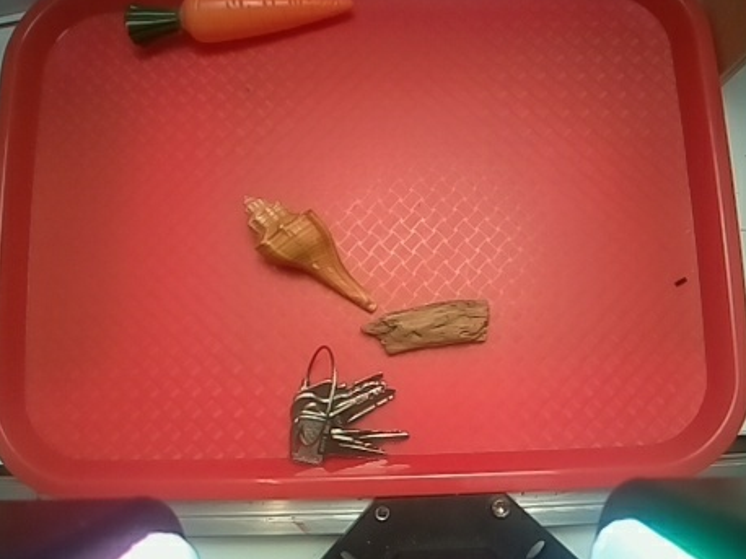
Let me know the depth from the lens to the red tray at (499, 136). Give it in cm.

30.3 cm

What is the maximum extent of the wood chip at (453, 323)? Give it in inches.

2.5 in

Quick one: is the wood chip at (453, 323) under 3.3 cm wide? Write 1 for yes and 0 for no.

1

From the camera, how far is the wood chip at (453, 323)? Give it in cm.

28.8 cm

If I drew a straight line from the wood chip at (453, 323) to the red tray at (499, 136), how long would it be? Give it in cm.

11.1 cm

